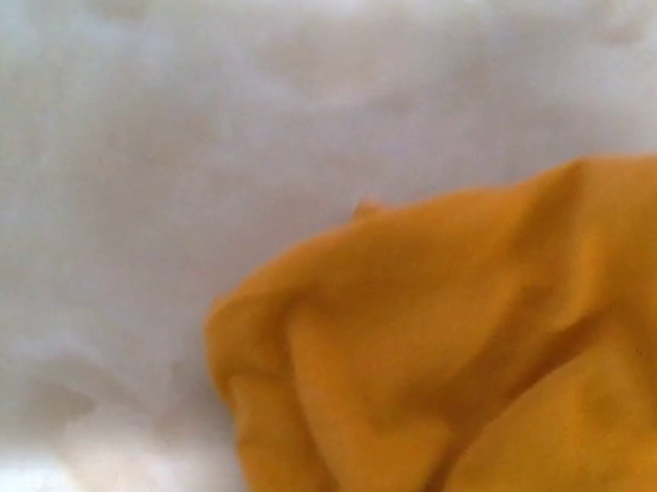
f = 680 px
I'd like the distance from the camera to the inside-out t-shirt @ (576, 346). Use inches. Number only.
4.3
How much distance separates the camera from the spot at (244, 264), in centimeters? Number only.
14.1
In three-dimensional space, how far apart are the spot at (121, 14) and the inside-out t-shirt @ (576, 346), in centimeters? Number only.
10.8
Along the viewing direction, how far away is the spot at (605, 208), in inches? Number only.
4.2
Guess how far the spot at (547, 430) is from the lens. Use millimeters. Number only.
106
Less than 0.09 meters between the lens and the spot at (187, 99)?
nope
